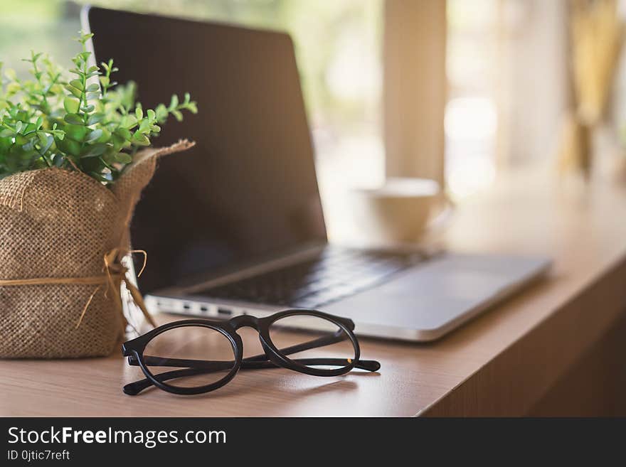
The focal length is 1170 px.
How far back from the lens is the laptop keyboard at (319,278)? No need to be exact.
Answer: 90 cm.
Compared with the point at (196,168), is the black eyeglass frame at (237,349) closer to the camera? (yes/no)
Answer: Yes.
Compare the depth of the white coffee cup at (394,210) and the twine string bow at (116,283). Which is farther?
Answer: The white coffee cup.
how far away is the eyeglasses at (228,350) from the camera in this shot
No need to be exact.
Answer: 75 cm.
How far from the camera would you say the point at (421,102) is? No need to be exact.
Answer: 149 cm.
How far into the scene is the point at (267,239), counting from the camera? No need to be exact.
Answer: 97 cm.
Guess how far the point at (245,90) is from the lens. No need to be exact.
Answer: 98 cm.
